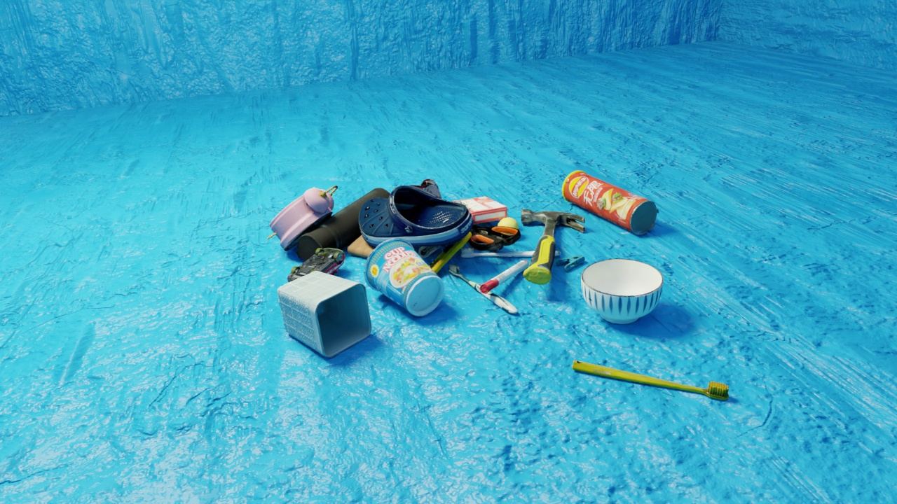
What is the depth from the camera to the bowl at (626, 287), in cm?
95.3
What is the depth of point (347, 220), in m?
1.234
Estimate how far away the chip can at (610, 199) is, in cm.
128.8
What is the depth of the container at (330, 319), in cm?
94.6
